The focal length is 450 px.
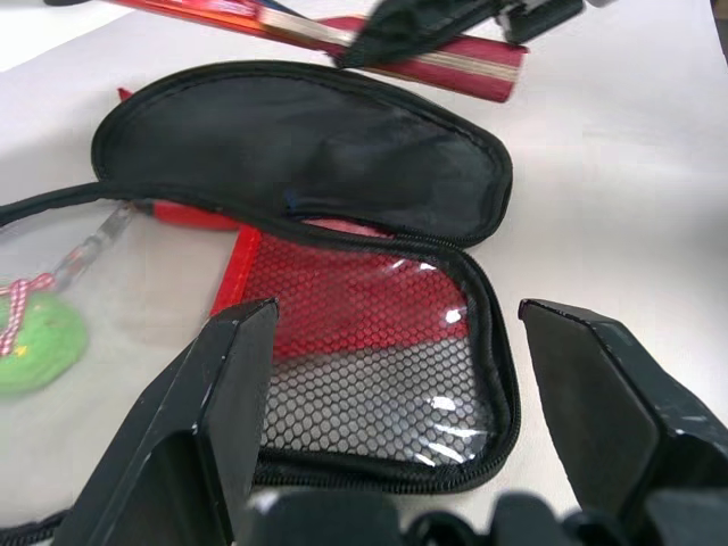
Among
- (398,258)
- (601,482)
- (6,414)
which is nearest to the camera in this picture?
(601,482)

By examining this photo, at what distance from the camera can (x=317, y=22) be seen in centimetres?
18.7

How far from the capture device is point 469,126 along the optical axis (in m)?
0.288

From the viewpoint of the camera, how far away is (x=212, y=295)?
0.670ft

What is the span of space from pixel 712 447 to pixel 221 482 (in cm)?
6.7

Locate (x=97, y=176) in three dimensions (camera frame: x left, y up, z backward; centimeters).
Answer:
(15.0, 5.5, -24.9)

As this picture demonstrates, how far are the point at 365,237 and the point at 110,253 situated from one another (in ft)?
0.409

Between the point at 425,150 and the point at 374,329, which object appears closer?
the point at 374,329

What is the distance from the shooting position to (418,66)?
19.2cm

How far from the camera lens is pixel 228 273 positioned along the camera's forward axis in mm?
208

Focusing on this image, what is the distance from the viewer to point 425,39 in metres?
0.184

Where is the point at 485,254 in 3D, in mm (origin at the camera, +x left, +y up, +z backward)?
(-62, 10, -231)

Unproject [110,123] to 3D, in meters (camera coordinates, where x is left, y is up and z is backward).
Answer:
(0.161, 0.096, -0.281)

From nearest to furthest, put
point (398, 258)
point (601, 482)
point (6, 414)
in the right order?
point (601, 482)
point (6, 414)
point (398, 258)

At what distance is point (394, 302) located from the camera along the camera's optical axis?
0.204 m

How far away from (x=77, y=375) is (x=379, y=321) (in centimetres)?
12.1

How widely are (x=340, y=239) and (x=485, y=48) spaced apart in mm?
105

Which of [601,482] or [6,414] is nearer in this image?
[601,482]

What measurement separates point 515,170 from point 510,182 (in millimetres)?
23

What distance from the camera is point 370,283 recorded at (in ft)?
0.689

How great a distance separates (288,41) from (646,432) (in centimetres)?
19.3

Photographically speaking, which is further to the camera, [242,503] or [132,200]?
[132,200]

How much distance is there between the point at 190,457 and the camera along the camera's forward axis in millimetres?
60
